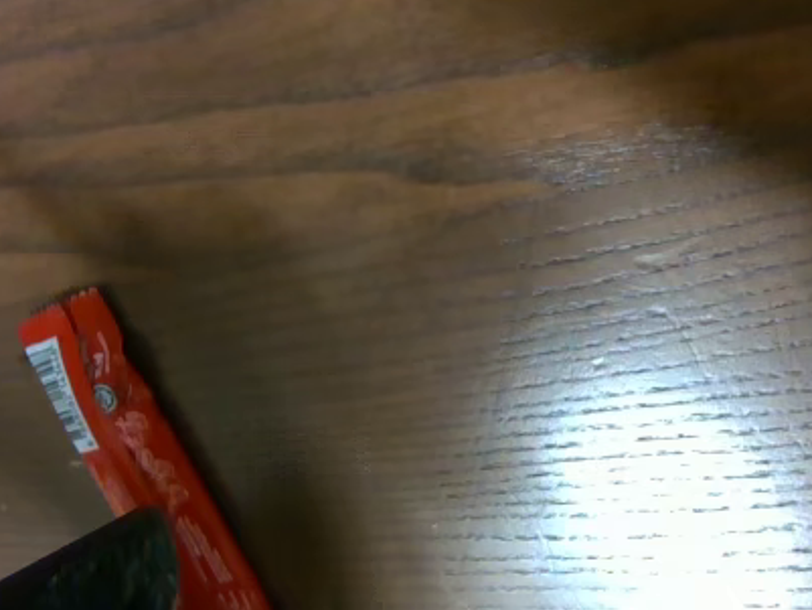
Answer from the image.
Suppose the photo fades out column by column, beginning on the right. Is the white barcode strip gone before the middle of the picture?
no
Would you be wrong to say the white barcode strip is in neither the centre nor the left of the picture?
yes
